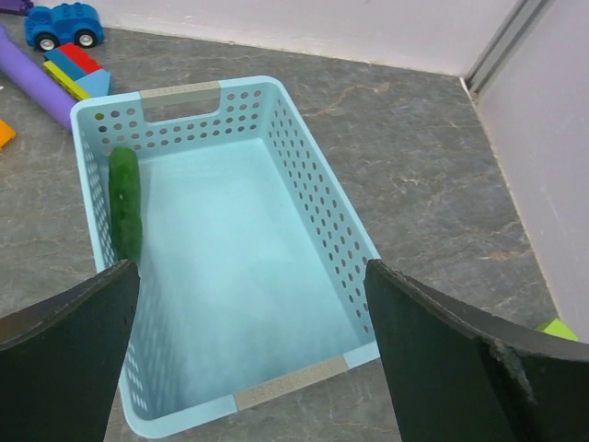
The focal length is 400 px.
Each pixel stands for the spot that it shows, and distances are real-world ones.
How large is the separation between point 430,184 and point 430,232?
7.2 centimetres

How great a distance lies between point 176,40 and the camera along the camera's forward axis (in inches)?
21.94

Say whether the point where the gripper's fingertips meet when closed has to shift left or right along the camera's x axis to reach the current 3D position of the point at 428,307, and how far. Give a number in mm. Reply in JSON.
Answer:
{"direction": "right", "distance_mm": 49}

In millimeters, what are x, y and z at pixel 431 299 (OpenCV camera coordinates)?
(34, 20, 105)

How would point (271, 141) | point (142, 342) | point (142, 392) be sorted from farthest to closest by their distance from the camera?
point (271, 141)
point (142, 342)
point (142, 392)

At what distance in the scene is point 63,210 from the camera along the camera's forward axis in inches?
14.83

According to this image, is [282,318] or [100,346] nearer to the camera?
[100,346]

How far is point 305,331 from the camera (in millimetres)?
364

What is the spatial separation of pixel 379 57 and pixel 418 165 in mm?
221

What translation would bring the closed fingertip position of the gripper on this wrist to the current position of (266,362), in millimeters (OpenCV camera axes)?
(-8, 104, 192)

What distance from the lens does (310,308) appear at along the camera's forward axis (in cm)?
37.8

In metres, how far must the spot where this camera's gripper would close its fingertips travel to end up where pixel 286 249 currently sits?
0.258

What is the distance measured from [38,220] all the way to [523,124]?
610 millimetres

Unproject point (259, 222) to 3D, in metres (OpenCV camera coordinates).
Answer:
(-0.038, 0.002, 0.417)

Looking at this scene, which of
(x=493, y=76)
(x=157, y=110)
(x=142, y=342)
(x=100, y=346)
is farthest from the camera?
(x=493, y=76)

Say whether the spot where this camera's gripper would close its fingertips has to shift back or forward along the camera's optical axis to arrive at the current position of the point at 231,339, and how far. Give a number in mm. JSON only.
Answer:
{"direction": "forward", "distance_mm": 197}

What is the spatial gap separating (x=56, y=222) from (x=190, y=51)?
314mm

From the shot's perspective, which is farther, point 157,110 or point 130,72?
point 130,72

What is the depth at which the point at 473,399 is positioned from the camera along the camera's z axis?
80mm

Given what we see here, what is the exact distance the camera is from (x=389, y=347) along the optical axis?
0.125 metres

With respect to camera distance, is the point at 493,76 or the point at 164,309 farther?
the point at 493,76

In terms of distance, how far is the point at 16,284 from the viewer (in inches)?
12.94

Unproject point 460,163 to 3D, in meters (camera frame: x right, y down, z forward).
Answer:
(0.215, -0.075, 0.539)

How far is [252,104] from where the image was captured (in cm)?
43.0

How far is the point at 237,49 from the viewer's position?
57.4 centimetres

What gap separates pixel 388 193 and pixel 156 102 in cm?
27.8

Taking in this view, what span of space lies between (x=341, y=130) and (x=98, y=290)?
455 millimetres
